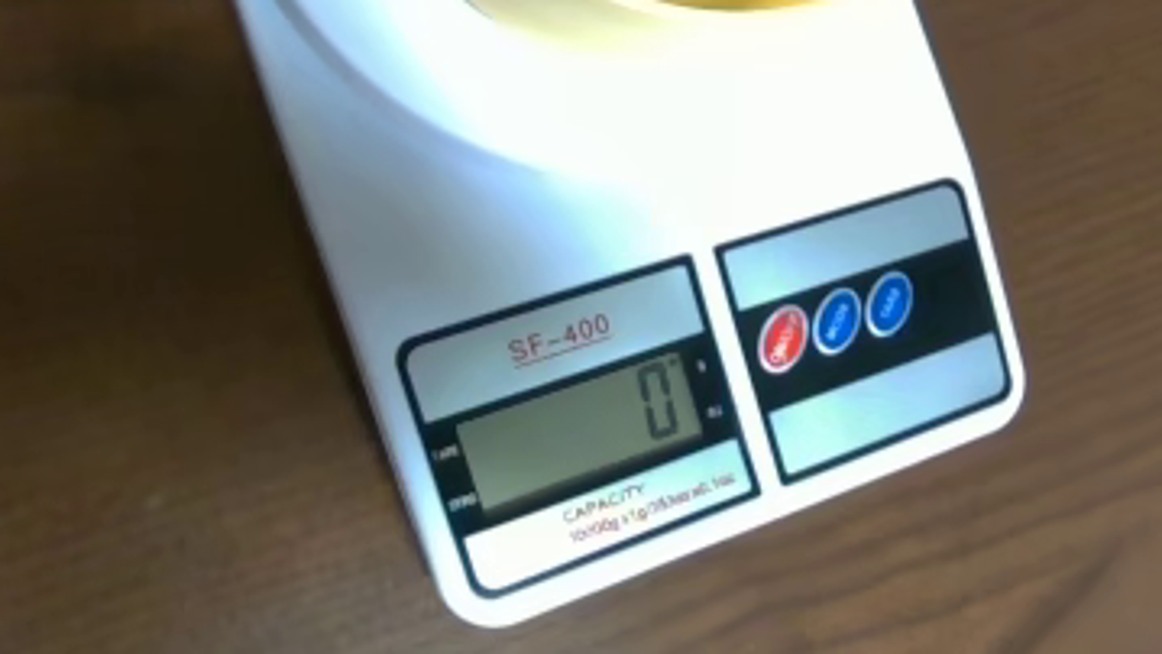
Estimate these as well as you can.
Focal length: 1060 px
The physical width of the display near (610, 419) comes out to 0.018 metres.
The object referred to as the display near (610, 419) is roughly 0.051 metres long.
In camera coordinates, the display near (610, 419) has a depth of 0.223 metres.
